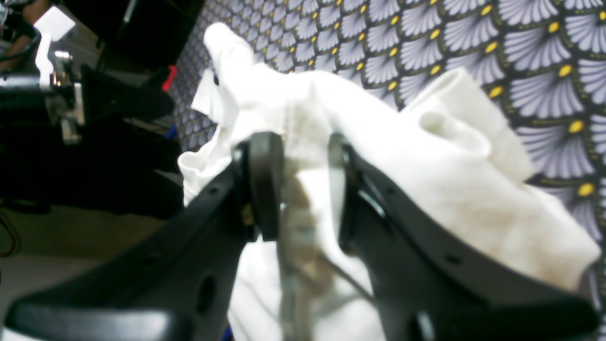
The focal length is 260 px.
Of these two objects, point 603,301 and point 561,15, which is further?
point 561,15

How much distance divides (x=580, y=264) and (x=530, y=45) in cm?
10.1

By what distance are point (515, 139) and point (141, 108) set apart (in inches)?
13.55

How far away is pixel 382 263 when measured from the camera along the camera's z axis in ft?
0.25

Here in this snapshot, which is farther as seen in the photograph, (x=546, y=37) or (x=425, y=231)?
(x=546, y=37)

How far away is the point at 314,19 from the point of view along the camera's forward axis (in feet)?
0.84

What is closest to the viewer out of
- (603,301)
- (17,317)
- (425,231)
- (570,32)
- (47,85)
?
(17,317)

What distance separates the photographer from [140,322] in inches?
1.54

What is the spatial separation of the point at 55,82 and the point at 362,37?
0.27 metres

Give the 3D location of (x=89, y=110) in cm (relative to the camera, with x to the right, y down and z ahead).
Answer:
(-21.7, -6.2, 26.0)

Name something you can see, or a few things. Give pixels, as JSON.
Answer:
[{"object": "T-shirt", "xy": [426, 156]}]

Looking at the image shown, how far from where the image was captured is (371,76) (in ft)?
0.62

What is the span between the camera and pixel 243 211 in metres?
0.09

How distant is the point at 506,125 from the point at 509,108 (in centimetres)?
1.3

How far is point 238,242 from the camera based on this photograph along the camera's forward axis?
9.2cm

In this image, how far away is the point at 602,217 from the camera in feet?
0.32

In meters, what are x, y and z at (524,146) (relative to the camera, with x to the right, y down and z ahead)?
(0.098, -0.011, 0.114)

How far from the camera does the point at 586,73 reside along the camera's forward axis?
0.11 m
